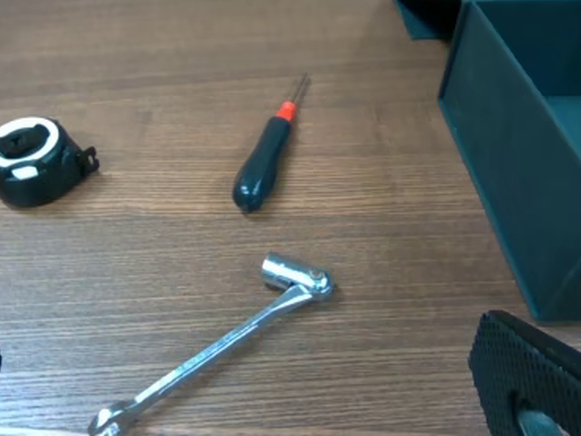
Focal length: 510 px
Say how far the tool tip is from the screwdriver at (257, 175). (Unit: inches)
The straight-line distance between the gripper tips and the screwdriver at (257, 175) is 8.0 in.
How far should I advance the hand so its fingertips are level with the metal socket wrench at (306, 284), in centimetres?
Along where the gripper points, the separation between its tips and the metal socket wrench at (306, 284) is 12.5 cm.
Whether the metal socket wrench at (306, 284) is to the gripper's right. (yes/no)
yes
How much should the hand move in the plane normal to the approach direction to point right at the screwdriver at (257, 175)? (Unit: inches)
Aligning the claw with the screwdriver at (257, 175) in the gripper frame takes 0.4 in to the right and 2.7 in down.
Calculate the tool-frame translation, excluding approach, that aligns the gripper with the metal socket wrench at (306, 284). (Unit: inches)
The in-plane displacement from the gripper axis to the metal socket wrench at (306, 284) amounts to 1.3 in to the right and 3.7 in down.
